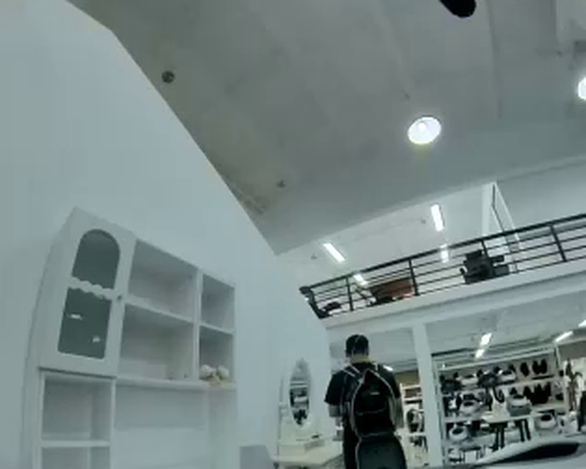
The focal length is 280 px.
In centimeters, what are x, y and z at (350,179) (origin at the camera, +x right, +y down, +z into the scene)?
(113.3, -112.0, 577.5)

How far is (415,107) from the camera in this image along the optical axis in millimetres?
4704

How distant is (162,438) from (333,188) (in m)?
5.413

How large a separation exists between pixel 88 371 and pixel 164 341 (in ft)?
1.889

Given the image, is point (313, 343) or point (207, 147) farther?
point (207, 147)

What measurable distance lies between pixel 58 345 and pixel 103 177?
1014 mm

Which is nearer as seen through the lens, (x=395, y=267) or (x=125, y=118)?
(x=125, y=118)

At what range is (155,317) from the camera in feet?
3.932

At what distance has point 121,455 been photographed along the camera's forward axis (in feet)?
2.853

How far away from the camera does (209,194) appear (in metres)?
2.213

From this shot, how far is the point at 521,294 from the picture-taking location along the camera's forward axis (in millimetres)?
3445

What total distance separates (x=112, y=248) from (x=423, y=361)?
4.150 meters

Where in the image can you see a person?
(356, 348)

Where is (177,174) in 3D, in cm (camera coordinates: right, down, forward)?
(-80.3, -45.5, 199.5)

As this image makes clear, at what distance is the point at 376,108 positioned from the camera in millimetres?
4837

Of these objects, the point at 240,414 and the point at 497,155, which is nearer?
the point at 240,414

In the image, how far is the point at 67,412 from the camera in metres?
0.794

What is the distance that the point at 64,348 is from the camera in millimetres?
748
